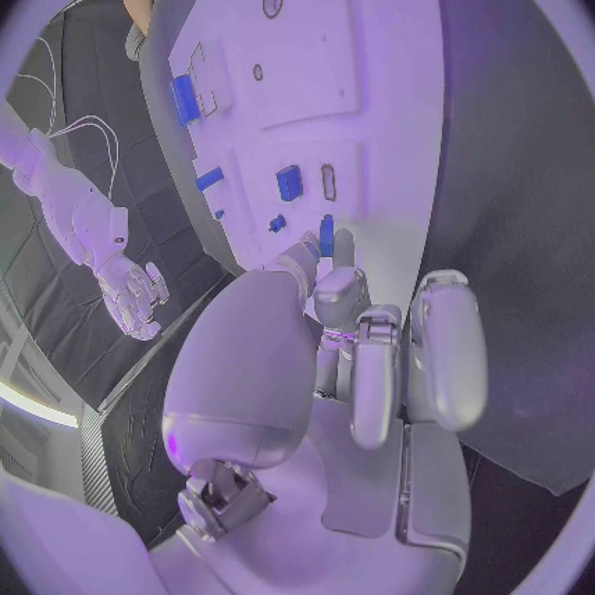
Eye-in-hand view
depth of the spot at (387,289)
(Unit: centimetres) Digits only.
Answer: 15.8
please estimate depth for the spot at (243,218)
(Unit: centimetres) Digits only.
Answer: 26.5
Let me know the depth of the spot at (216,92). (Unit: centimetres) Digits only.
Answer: 14.4
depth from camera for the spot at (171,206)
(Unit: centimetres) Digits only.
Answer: 96.0
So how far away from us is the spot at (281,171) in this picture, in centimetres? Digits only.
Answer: 14.3
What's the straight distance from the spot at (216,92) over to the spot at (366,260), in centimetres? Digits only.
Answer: 21.2
